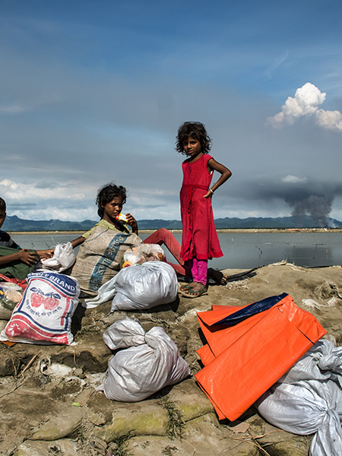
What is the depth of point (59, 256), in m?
3.500
